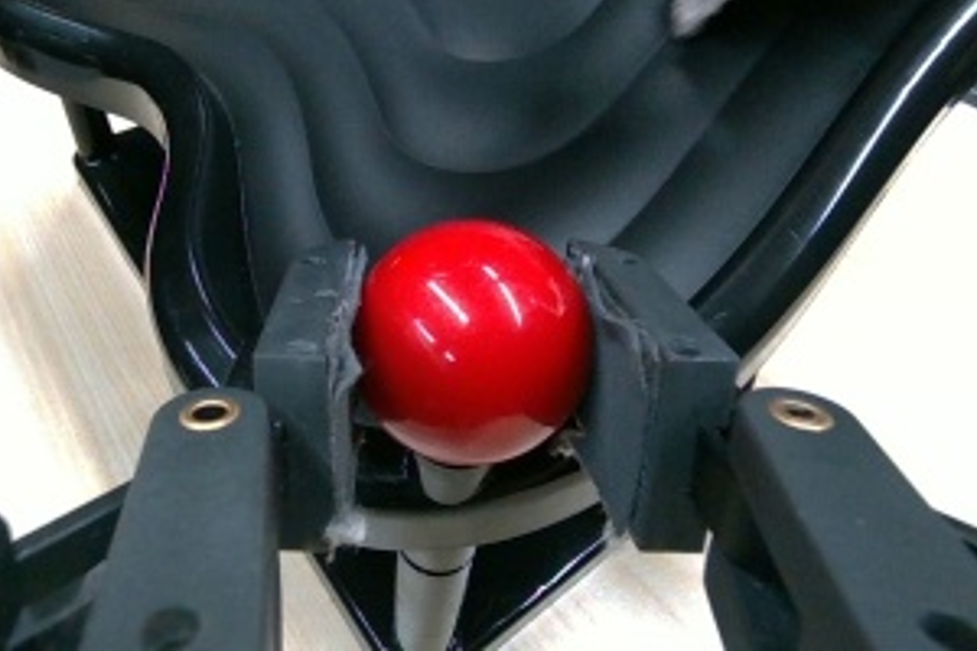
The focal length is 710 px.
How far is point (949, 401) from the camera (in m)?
0.254
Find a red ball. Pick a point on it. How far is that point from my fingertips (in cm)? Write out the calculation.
Where the fingertips would meet: at (455, 301), depth ≈ 11.2 cm
Red ball: at (473, 323), depth ≈ 7.9 cm
Forward = object depth - fingertip depth = 7.9 - 11.2 = -3.3 cm
Right of the fingertips ≈ -0.1 cm
Down from the fingertips ≈ 0.1 cm
Straight-line distance = √(forward² + right² + down²) = √((-3.3)² + (-0.1)² + 0.1²) = 3.3 cm
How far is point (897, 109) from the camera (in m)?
0.119
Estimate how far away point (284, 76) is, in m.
0.182
